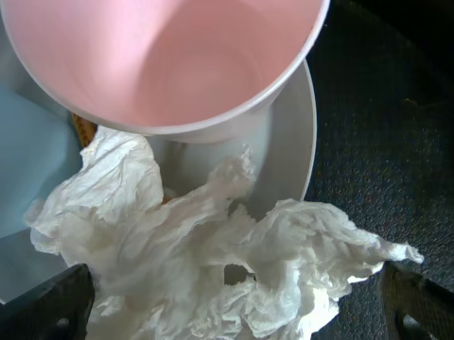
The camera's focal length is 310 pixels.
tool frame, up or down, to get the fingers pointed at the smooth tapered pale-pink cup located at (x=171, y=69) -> up
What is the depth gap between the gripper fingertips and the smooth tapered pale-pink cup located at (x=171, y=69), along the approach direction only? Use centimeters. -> 8.1
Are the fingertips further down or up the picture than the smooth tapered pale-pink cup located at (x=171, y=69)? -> down
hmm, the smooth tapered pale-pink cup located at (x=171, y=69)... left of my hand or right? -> left
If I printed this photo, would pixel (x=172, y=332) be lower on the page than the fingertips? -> yes
